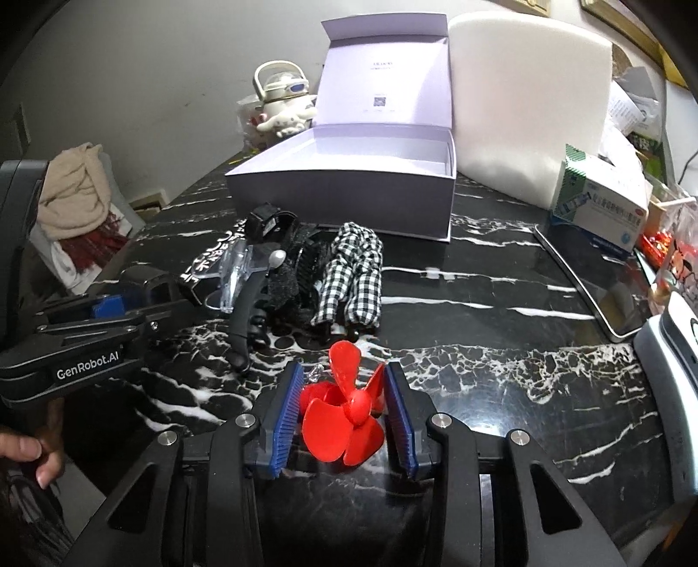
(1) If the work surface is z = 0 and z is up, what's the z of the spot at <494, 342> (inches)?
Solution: 0.0 inches.
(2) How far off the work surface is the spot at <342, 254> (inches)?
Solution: 1.0 inches.
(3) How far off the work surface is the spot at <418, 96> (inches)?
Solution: 4.2 inches.
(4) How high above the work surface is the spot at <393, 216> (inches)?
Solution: 0.7 inches.
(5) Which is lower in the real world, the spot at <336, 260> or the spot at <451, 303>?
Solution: The spot at <451, 303>.
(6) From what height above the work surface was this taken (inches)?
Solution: 5.1 inches.
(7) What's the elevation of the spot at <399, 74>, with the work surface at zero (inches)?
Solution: 5.7 inches.
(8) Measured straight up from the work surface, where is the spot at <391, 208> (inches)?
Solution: 1.0 inches.
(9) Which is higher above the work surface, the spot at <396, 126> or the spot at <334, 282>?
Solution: The spot at <396, 126>.
